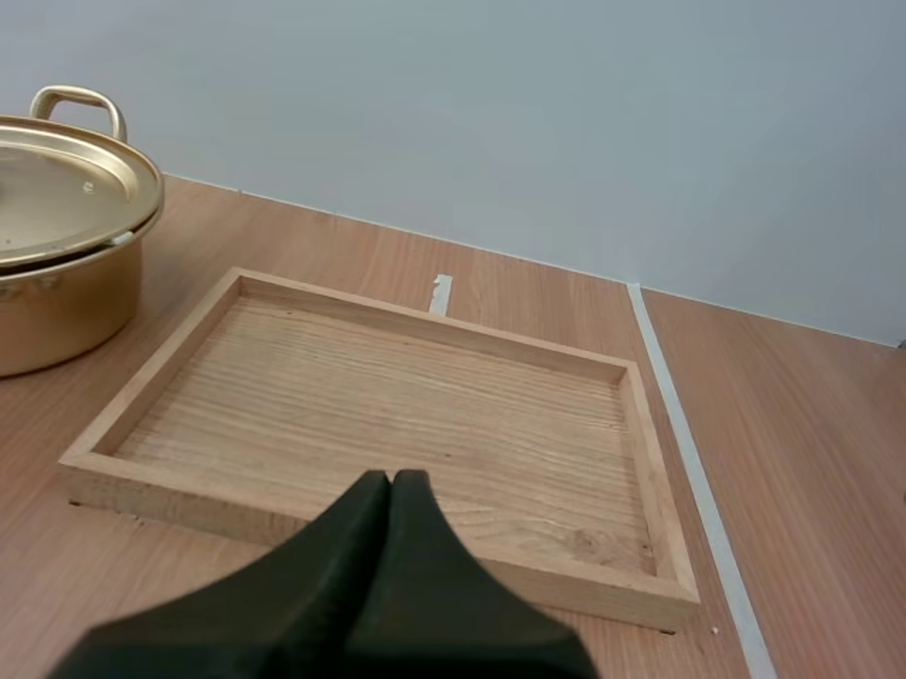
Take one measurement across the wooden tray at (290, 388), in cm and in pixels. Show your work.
Real size ~ 26.1 cm
Opposite edges: (130, 379), (673, 502)
Size in the image = sqrt((673 - 130)**2 + (502 - 379)**2) = 557 px
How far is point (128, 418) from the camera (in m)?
0.239
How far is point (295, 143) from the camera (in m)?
0.436
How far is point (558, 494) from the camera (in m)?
0.271
